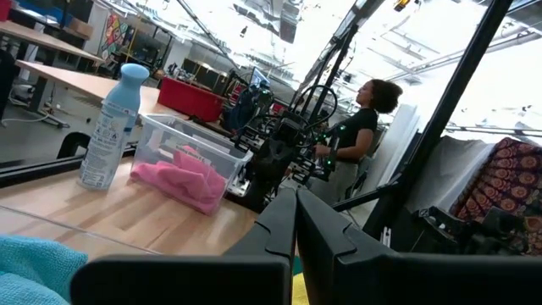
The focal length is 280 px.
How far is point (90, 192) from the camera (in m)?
0.500
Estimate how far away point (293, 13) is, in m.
4.849
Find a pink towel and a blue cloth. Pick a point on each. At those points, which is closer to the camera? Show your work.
Pink towel: at (187, 179), depth ≈ 61.5 cm
Blue cloth: at (40, 263), depth ≈ 21.0 cm
Compare the depths: 21.0 < 61.5
Closer to the camera: blue cloth
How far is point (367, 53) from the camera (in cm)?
504.6
